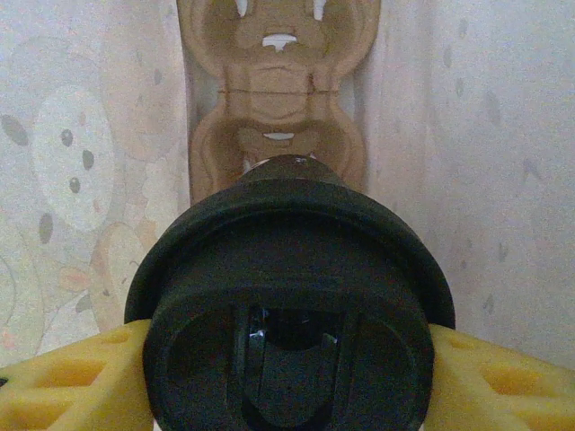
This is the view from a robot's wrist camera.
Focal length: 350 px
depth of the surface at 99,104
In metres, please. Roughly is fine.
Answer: 0.13 metres.
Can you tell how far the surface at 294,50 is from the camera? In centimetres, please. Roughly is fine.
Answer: 22 centimetres.
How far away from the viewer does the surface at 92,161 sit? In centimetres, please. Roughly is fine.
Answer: 13 centimetres.
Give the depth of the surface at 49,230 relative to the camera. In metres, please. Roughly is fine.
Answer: 0.11 metres.
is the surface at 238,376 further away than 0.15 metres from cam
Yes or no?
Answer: No.
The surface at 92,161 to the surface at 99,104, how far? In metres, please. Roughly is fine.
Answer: 0.02 metres.
